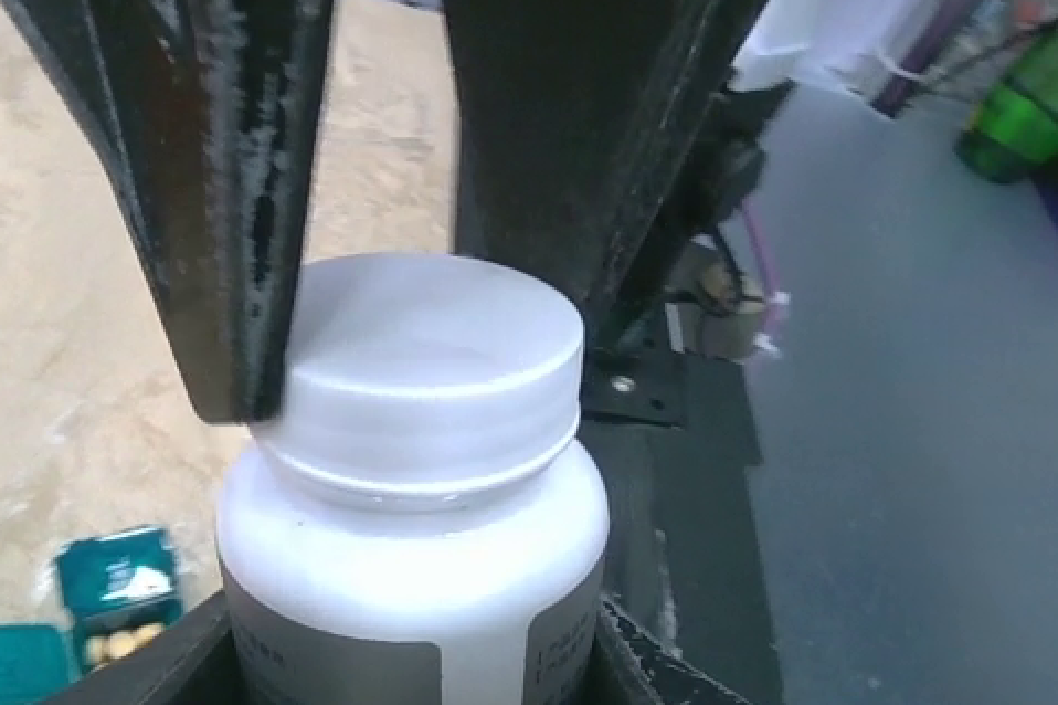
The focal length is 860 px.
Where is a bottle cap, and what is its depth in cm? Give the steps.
Pixel: (431, 363)
Edge pixels: (287, 367), (578, 385)
Apparent size = sqrt((578 - 287)**2 + (385 - 367)**2) = 292 px
Real size ~ 3.1 cm
Distance = focal length * real size / apparent size = 860 * 3.1 / 292 = 9.1 cm
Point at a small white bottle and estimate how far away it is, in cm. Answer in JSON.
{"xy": [416, 518], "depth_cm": 9.0}
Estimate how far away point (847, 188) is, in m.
0.588
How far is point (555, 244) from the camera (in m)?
0.101
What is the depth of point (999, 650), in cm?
40.6
